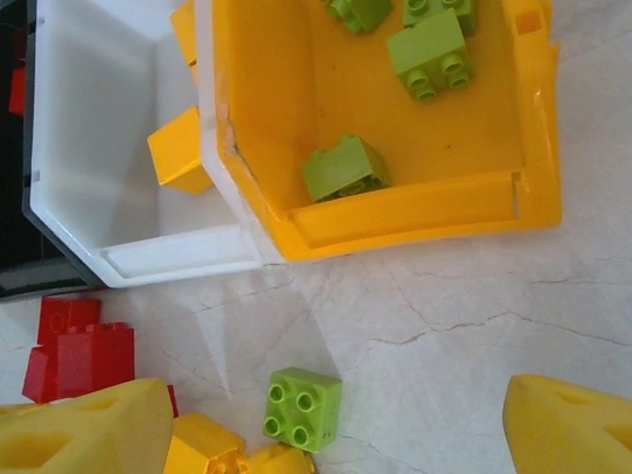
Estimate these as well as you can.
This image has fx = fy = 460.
Prompt: Does the surface at (6, 7) or the orange bin at (252, 86) sit farther from the camera?
Response: The surface at (6, 7)

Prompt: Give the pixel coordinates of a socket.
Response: No socket in view

Prompt: Find the real distance, not the image one, between the green brick at (303, 408) and the surface at (223, 116).
Response: 0.137 metres

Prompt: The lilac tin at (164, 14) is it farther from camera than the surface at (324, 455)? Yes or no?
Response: Lilac tin not visible

